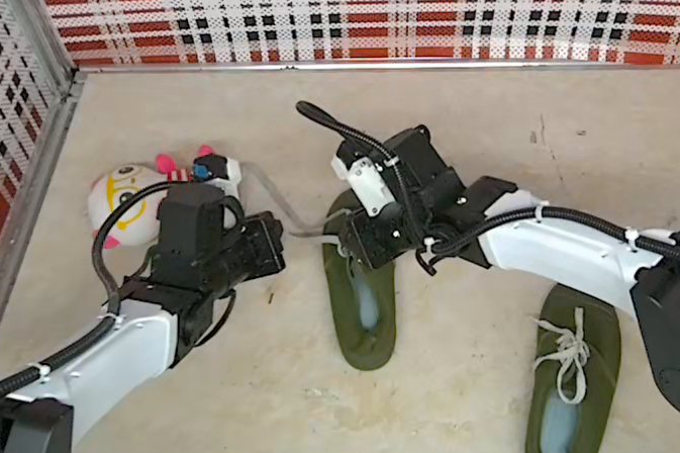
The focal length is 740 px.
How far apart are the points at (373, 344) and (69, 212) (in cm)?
50.0
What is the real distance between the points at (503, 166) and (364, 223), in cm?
35.0
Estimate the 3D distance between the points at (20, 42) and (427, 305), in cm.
75.6
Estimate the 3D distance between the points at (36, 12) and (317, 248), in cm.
58.7
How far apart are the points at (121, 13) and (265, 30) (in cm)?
23.0
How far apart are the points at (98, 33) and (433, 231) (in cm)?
77.3
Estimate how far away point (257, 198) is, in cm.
107.8
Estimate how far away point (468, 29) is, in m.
1.26
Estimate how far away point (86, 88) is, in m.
1.22
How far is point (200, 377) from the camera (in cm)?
90.7
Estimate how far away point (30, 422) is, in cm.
44.6
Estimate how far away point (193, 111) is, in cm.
119.4
